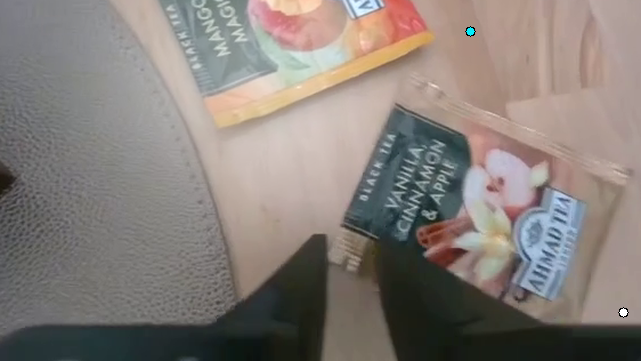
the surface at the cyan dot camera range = 11.5 centimeters
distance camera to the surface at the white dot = 10.8 centimeters
